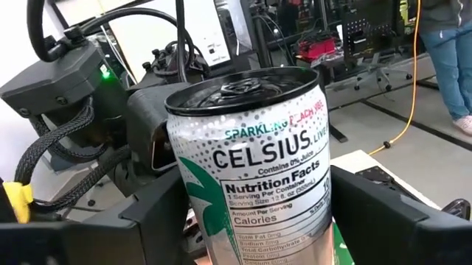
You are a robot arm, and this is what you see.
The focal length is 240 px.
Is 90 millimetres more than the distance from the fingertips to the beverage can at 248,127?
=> Yes
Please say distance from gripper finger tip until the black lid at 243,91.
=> ~44 millimetres
